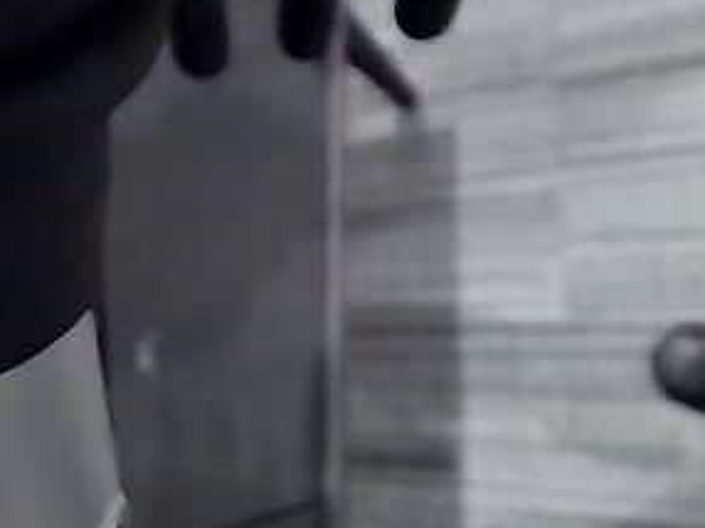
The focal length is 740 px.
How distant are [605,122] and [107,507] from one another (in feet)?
1.93

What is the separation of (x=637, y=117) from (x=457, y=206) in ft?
0.54

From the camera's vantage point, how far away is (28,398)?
6.9 centimetres

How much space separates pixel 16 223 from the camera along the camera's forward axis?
5.8 cm

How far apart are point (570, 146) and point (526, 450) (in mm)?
250

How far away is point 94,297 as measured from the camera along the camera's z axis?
0.07m

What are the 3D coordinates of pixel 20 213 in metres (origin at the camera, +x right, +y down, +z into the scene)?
(-0.026, -0.004, 0.058)

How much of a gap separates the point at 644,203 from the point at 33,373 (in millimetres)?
587

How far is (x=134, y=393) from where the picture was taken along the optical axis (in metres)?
0.32

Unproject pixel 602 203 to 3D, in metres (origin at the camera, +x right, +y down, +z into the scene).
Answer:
(0.203, -0.051, 0.606)

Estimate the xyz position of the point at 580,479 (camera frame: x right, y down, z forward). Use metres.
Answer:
(0.175, 0.163, 0.603)

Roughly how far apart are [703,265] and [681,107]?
124 millimetres

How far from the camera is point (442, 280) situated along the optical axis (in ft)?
2.19

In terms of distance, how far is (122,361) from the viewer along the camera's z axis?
31.0 centimetres

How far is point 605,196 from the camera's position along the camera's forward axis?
605 mm

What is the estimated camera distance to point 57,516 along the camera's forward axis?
80mm

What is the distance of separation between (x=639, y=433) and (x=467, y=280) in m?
0.18

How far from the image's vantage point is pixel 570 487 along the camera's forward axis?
1.986ft
